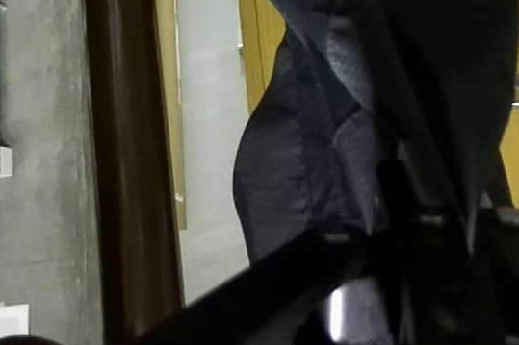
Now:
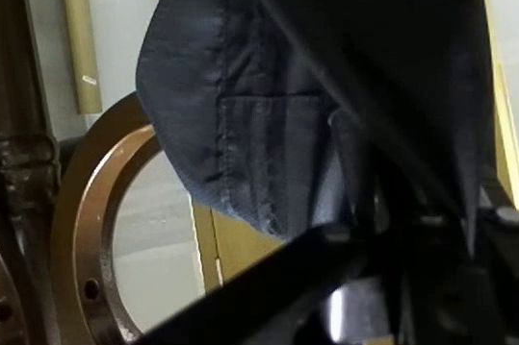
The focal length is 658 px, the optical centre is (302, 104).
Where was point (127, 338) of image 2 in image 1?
out of view
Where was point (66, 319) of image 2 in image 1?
out of view
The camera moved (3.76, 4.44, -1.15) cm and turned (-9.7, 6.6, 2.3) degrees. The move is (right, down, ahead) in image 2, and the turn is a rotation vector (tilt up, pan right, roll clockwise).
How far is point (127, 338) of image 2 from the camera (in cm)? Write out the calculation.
In image 1: out of view, so can't triangulate
Depth by eye ≈ 31.1 cm
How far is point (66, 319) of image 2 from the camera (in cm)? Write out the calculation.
In image 1: out of view, so can't triangulate
Depth by eye ≈ 29.8 cm
